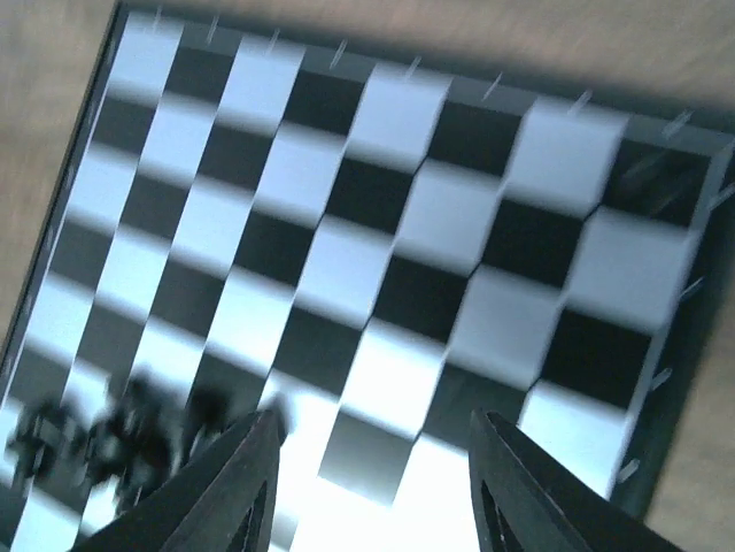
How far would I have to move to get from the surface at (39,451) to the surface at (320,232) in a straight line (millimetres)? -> About 162 millimetres, straight-line.
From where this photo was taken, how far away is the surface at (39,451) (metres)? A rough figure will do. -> Looks like 0.20 metres.
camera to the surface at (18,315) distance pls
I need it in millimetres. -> It's 217 millimetres away.
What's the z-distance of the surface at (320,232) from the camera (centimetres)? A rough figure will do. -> 18 centimetres or so.
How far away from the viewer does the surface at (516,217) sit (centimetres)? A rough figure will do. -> Around 16 centimetres.
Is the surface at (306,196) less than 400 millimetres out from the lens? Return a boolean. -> true
